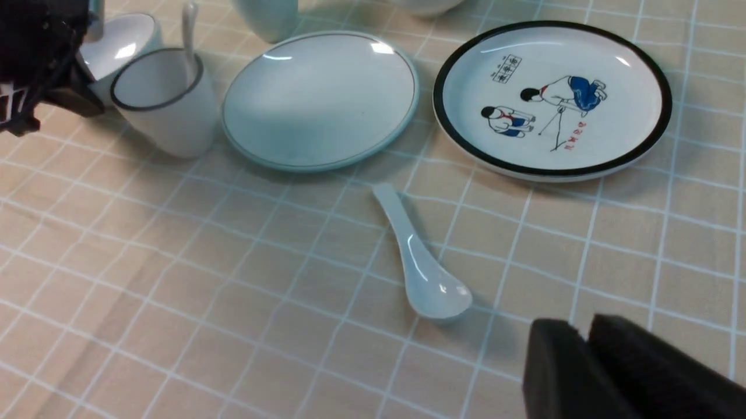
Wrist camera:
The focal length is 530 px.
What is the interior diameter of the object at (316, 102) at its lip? 16.5 centimeters.
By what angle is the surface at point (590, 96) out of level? 1 degree.
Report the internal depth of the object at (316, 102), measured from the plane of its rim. 1.5 centimeters.
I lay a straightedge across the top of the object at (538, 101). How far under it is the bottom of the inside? 1.9 centimeters.
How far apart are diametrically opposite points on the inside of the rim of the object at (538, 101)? 18.3 centimeters.
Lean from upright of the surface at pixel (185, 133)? 15 degrees.
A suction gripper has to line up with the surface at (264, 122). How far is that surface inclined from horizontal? 10 degrees.
